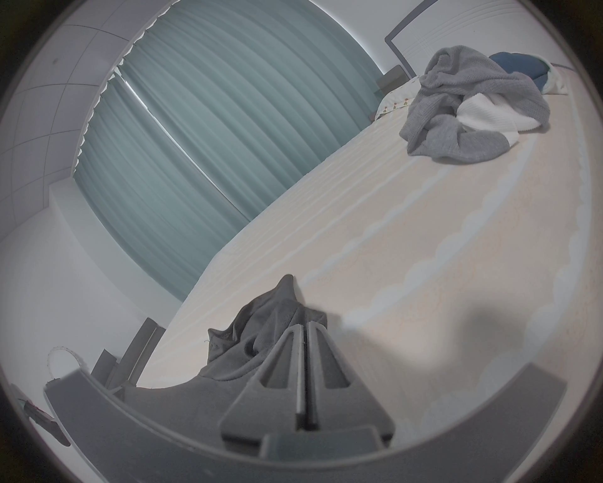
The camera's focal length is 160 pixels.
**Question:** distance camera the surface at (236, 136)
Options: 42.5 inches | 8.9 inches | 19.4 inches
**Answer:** 42.5 inches

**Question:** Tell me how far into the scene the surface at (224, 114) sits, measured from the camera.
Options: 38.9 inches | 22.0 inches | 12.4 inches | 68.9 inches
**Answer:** 38.9 inches

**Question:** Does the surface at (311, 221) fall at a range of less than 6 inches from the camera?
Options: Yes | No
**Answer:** No

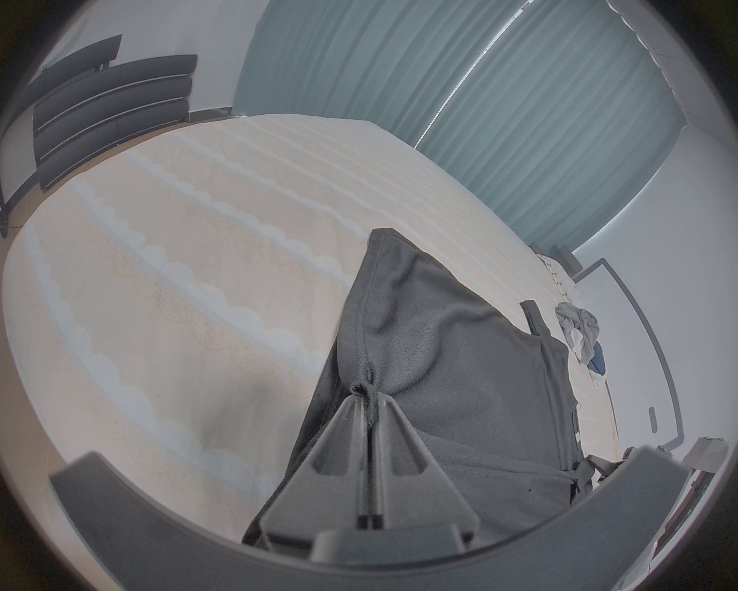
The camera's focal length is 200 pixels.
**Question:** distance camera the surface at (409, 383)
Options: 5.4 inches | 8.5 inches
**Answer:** 5.4 inches

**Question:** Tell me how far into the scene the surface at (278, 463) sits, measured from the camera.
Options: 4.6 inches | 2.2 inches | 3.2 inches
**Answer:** 3.2 inches

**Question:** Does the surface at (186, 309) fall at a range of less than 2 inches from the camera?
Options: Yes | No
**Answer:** No

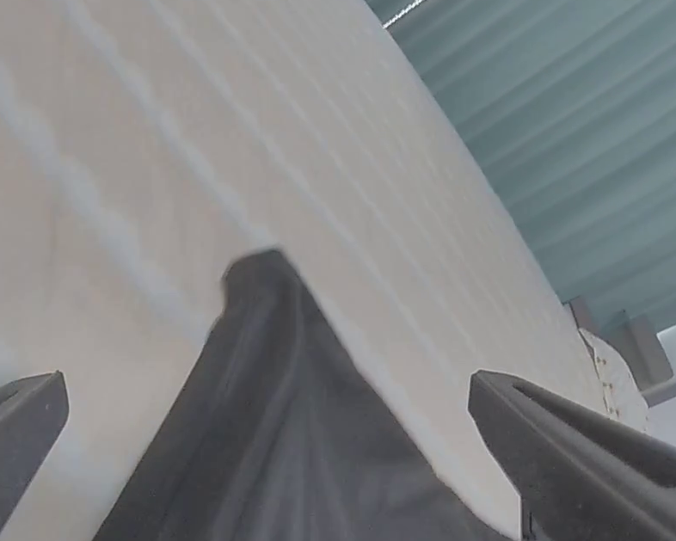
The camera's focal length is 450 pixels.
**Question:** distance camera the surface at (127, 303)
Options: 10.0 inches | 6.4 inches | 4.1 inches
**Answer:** 6.4 inches

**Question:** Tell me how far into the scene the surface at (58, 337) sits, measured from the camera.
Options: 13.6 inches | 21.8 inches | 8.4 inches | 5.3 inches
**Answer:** 5.3 inches

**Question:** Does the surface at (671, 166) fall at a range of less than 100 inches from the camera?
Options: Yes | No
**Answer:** Yes

